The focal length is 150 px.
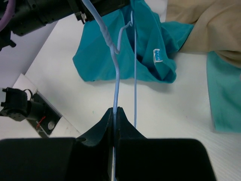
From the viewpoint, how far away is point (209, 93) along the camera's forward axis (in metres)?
0.32

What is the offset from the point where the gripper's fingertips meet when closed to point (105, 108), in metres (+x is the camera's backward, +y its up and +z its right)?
(-0.282, -0.029, -0.039)

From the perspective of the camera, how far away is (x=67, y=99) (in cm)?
51.4

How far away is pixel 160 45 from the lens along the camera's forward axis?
0.28m

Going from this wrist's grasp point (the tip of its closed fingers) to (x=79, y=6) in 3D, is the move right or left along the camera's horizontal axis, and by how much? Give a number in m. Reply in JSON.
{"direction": "left", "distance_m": 0.061}

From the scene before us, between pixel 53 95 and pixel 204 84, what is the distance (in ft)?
1.63

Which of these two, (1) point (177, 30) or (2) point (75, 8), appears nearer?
(2) point (75, 8)

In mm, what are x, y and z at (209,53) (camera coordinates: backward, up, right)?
(-338, 87, 202)

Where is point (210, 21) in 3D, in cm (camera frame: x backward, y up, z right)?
(-30.2, 14.4, 18.4)

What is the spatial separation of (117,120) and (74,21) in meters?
0.65

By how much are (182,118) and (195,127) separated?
34 millimetres

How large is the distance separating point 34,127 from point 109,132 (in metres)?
0.57

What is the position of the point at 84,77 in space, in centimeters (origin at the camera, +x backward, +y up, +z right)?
(-47.4, 4.4, -11.5)

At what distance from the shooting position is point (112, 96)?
1.423 ft

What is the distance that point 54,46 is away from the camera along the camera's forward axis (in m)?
0.65

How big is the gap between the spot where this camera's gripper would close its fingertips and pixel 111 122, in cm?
4.6

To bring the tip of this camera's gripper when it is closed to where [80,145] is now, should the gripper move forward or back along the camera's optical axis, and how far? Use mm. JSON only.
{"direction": "back", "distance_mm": 111}

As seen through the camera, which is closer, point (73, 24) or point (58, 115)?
point (58, 115)

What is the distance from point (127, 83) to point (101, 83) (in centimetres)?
9.1

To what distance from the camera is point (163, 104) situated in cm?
35.8

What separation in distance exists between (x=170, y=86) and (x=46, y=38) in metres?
0.65

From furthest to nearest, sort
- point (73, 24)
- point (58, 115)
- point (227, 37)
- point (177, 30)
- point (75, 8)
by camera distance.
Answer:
point (73, 24) > point (58, 115) > point (177, 30) > point (227, 37) > point (75, 8)

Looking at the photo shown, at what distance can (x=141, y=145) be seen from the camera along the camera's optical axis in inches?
1.30

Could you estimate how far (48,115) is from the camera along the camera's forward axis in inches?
20.83

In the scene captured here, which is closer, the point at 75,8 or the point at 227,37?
the point at 75,8

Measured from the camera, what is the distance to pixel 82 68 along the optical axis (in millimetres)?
462

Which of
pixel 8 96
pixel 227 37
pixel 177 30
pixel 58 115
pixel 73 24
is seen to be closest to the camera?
pixel 227 37
